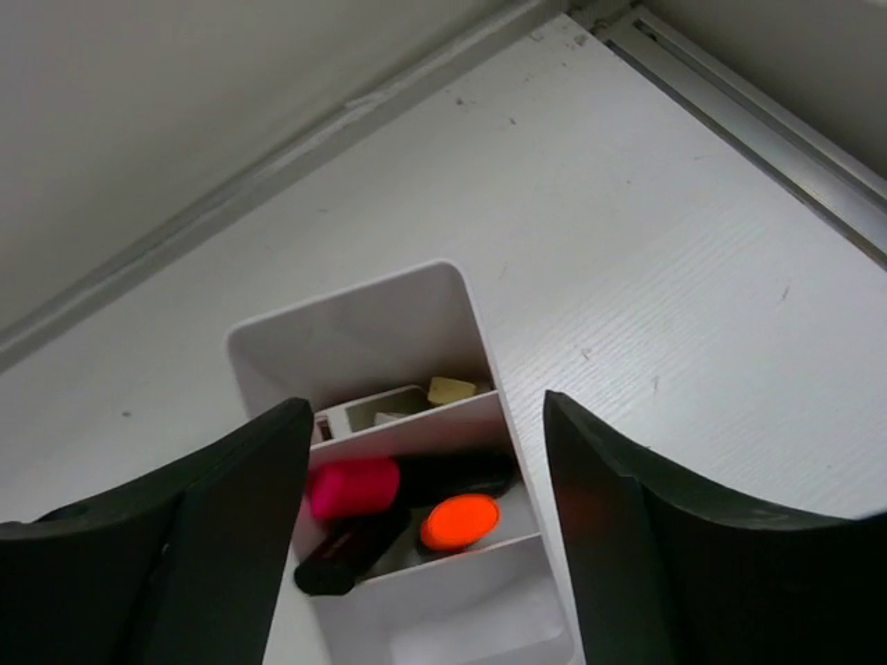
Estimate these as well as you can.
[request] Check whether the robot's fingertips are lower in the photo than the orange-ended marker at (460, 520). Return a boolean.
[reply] false
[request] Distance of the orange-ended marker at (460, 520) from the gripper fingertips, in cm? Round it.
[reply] 8
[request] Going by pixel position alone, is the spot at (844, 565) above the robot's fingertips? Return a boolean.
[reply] false
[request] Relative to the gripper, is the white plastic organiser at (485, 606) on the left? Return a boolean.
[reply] false
